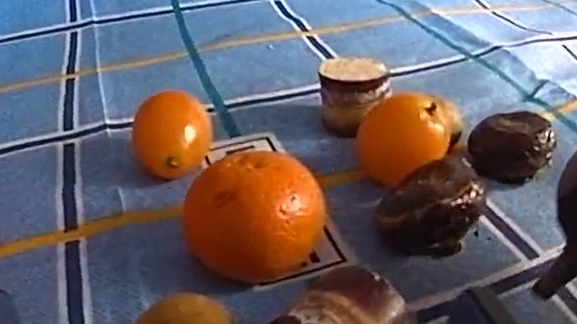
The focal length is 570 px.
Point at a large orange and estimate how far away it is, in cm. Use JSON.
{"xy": [255, 212], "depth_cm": 17.1}
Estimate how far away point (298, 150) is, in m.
0.252
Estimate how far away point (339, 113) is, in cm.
25.5
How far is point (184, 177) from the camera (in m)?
0.237
